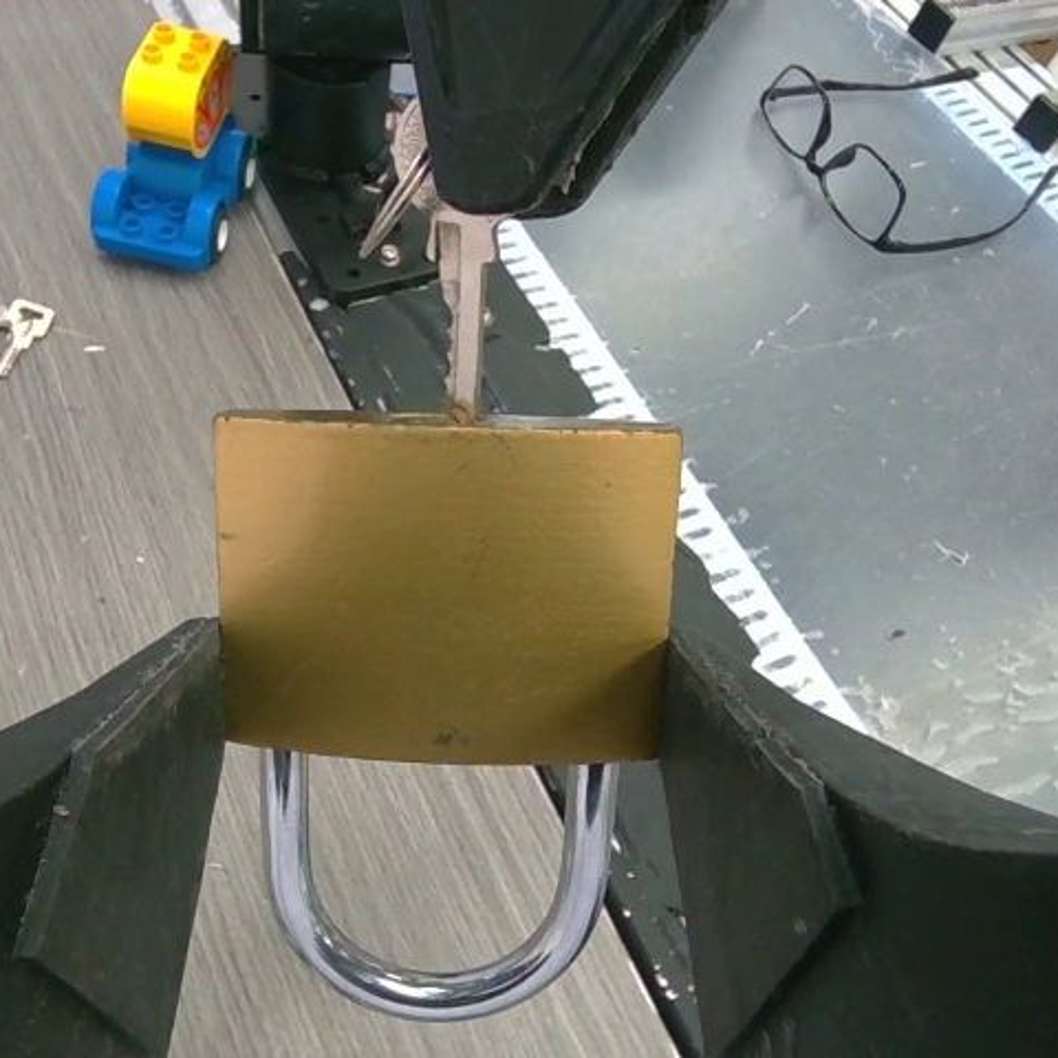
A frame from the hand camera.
which one closer to camera, the brass padlock or the steel shackle?
the brass padlock
Find the depth of the small silver key @ [29, 314].
42.4cm
Tell me if the brass padlock would slide into a 8cm opening without touching the sides. (Y/N)
Y
